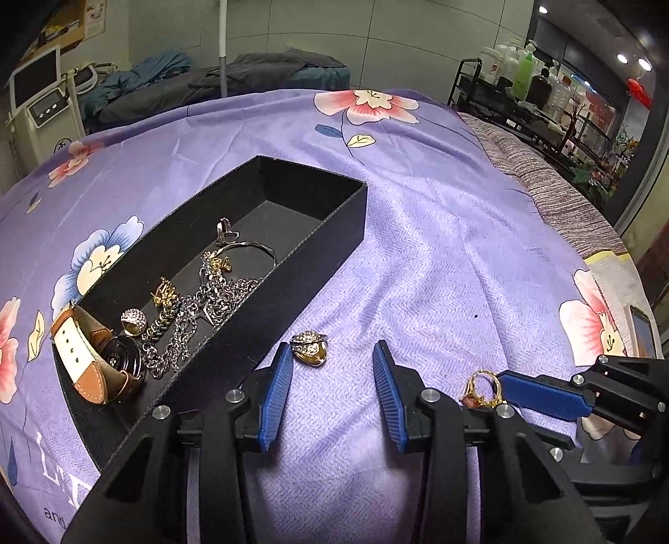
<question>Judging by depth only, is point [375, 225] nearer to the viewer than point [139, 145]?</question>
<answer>Yes</answer>
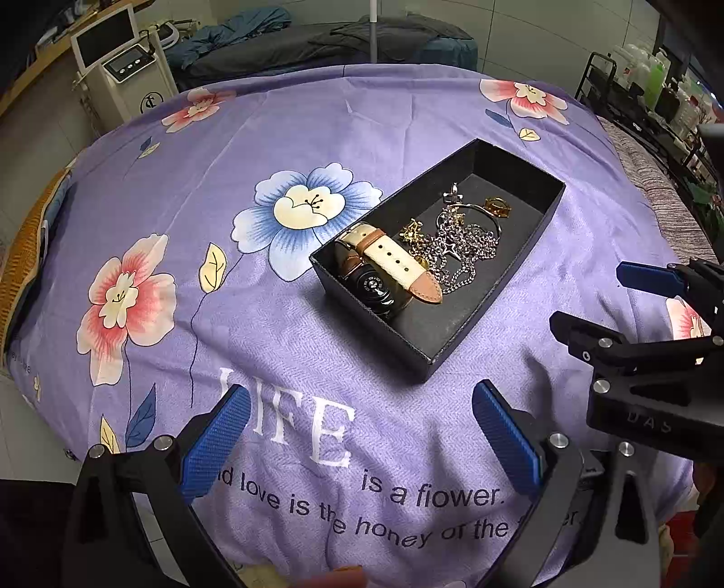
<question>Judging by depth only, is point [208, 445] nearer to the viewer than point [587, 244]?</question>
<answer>Yes</answer>
